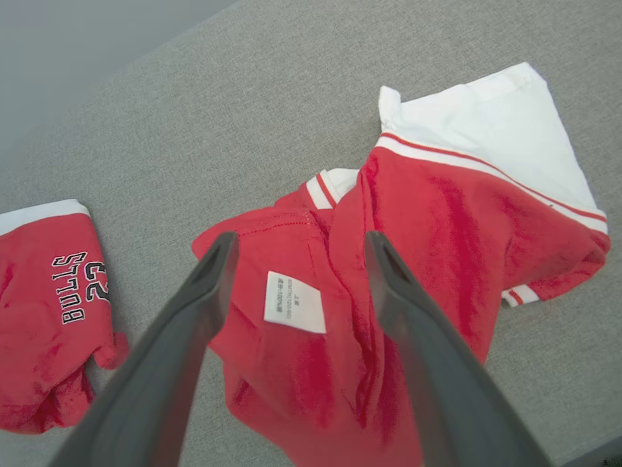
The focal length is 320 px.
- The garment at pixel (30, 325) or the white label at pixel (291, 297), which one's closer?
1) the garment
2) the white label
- 2)
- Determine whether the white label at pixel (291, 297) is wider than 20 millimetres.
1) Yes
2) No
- 1)
